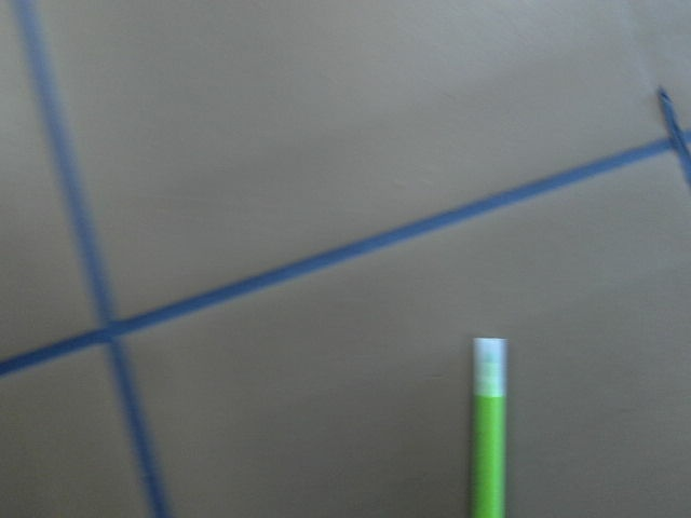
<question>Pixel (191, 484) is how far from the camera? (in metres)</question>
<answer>It's roughly 0.321 metres from the lens.</answer>
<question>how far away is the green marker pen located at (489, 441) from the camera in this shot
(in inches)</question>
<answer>Somewhere near 12.9 inches.</answer>
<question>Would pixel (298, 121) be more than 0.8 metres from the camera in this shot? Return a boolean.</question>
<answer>false</answer>
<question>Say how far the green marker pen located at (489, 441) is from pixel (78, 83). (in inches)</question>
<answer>That's roughly 14.5 inches.</answer>
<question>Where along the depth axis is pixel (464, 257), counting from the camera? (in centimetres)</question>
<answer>Estimated at 34.0 centimetres.</answer>
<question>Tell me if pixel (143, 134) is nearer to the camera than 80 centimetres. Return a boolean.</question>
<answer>true</answer>
